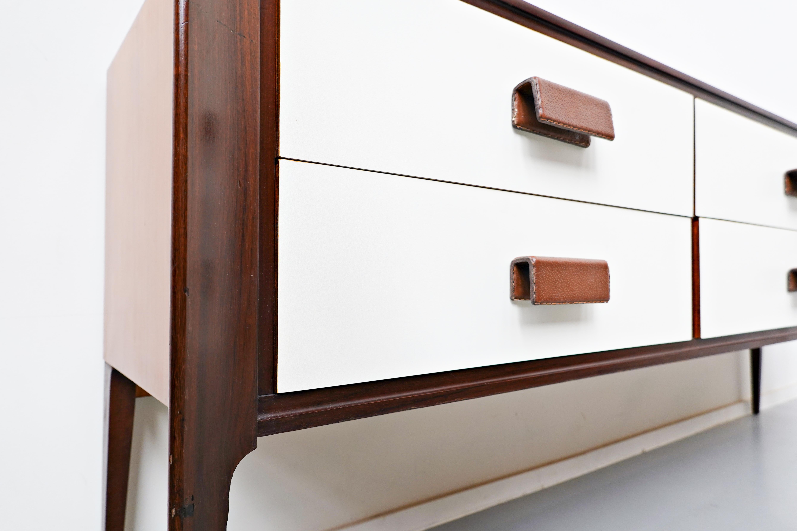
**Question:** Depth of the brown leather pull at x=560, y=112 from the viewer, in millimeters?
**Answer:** 664 mm

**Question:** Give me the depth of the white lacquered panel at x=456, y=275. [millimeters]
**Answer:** 625 mm

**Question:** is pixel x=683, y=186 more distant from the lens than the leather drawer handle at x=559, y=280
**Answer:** Yes

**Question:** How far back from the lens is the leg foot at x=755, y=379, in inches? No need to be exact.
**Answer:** 68 in

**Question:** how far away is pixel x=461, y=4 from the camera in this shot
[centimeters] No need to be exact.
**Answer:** 64 cm

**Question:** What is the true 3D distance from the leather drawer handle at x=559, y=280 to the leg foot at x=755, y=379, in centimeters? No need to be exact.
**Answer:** 140 cm

